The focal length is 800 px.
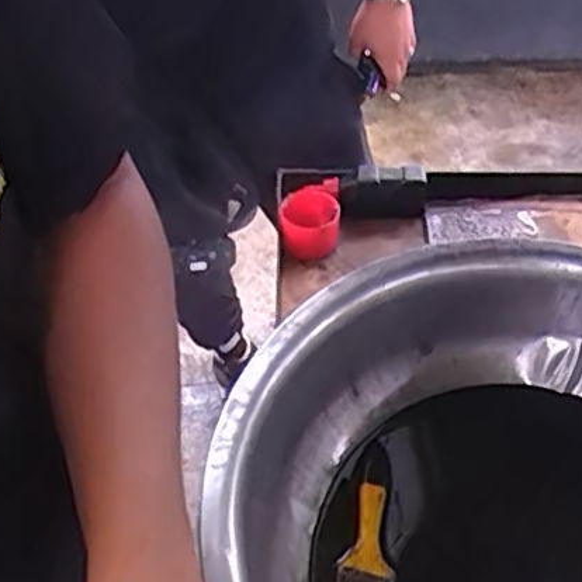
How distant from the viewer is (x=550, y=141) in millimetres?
2216

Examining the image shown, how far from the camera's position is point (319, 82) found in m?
1.13

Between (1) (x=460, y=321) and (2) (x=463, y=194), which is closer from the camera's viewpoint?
(1) (x=460, y=321)

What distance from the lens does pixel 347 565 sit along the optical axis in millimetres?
639

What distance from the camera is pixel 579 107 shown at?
2304 millimetres

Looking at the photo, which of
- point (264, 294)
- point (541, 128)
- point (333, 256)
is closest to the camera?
point (333, 256)

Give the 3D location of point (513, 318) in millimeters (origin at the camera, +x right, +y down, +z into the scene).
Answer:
(208, 26, 736)

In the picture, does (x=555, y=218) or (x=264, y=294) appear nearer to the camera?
(x=555, y=218)

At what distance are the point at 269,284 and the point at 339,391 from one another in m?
1.20

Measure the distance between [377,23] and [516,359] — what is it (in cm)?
56.4

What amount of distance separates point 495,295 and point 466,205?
0.21 m

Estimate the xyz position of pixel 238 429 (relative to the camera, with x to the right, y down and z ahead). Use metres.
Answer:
(-0.037, 0.099, 0.575)

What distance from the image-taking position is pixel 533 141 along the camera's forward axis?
2.23 meters

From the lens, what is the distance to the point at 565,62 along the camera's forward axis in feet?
7.78

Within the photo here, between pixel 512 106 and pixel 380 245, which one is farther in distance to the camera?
pixel 512 106

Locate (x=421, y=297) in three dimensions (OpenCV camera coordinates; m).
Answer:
(0.118, 0.006, 0.720)

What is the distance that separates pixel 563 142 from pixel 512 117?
0.546 ft

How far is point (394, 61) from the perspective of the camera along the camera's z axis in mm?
1129

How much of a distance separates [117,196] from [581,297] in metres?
0.46

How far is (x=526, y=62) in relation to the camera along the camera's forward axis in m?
2.41

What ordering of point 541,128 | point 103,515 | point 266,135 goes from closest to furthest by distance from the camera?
point 103,515, point 266,135, point 541,128

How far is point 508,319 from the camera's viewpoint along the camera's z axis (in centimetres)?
73.7

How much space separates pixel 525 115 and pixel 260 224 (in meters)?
0.88
